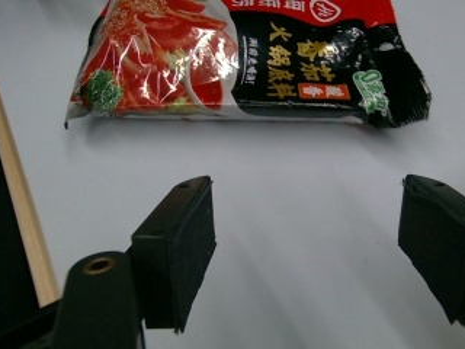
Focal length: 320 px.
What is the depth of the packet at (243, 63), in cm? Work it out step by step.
True size ≈ 21.6 cm
Endpoints: (83, 63), (414, 63)
Apparent size = 414 - 83 = 331 px
Depth = focal length * true size / apparent size = 320 * 21.6 / 331 = 20.9 cm
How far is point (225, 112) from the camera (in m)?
0.197
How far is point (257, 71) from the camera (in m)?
0.202
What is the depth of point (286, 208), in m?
0.188
